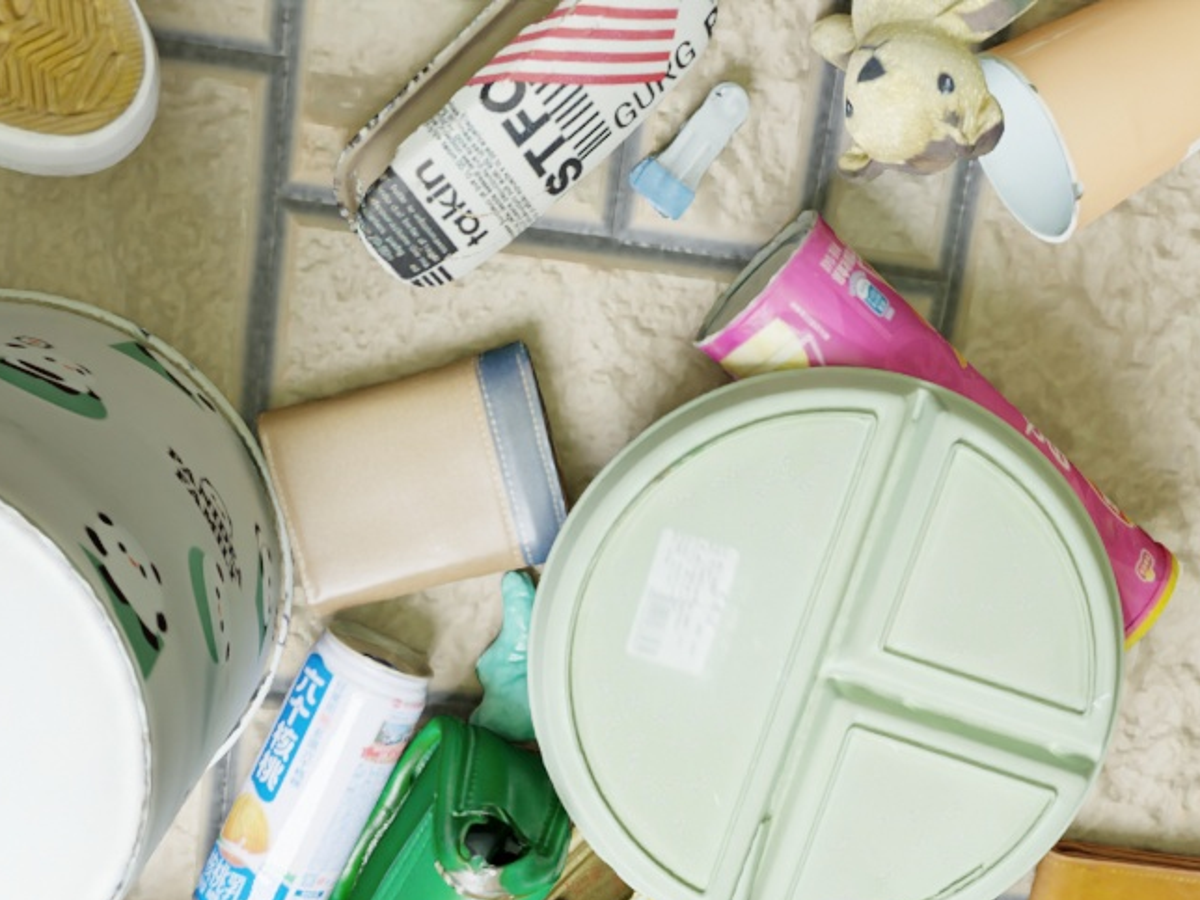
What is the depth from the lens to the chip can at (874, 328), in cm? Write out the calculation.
Edges: (745, 266), (1137, 642)
Real size parallel to the image plane ≈ 21.9 cm
Apparent size = √((1137 − 745)² + (642 − 266)²) = 543 px
Focal length ≈ 1710 px
Distance = focal length × real size ÷ apparent size = 1710 × 21.9 ÷ 543 = 69.0 cm
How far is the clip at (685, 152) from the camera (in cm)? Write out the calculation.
Edges: (748, 94), (643, 199)
Real size parallel to the image plane ≈ 5.8 cm
Apparent size = √((748 − 643)² + (199 − 94)²) = 148 px
Distance = focal length × real size ÷ apparent size = 1710 × 5.8 ÷ 148 = 67.0 cm
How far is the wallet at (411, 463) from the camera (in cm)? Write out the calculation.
Edges: (284, 517), (552, 445)
Real size parallel to the image plane ≈ 11.3 cm
Apparent size = √((552 − 284)² + (517 − 445)²) = 278 px
Distance = focal length × real size ÷ apparent size = 1710 × 11.3 ÷ 278 = 69.5 cm
